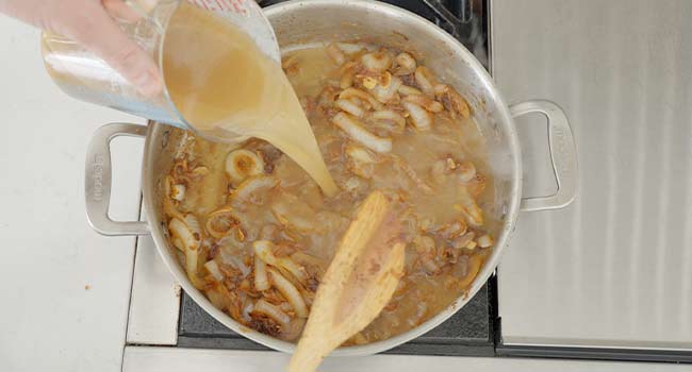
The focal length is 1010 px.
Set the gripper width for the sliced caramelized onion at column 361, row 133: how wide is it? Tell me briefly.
roughly 0.6 inches
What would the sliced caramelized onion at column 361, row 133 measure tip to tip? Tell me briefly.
It's about 2.3 inches long.
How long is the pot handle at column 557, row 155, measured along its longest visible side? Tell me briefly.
Looks like 3.5 inches.
